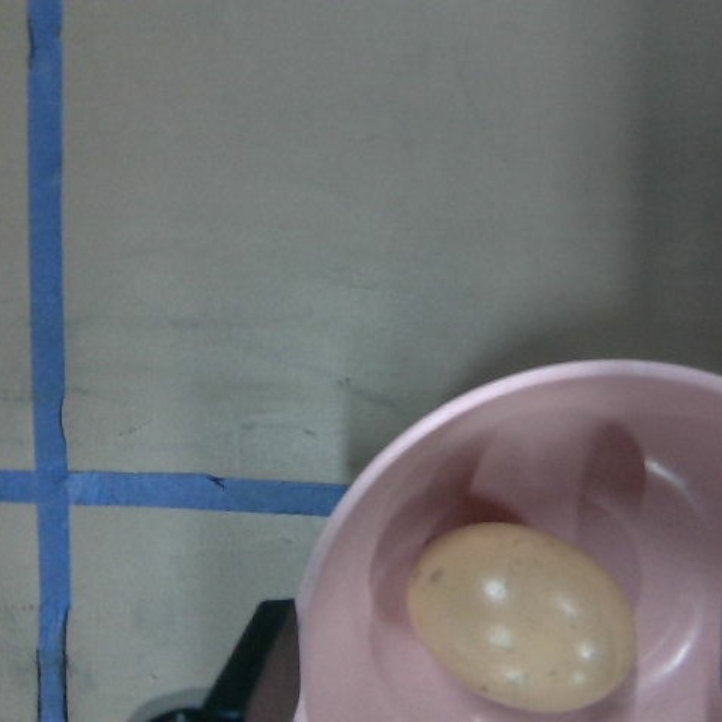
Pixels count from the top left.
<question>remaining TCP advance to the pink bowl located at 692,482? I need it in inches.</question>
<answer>1.0 in</answer>
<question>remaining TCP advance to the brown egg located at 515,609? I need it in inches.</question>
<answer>0.3 in</answer>
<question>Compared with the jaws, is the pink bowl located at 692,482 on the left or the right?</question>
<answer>right</answer>
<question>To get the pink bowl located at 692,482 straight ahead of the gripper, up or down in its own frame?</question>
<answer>up</answer>
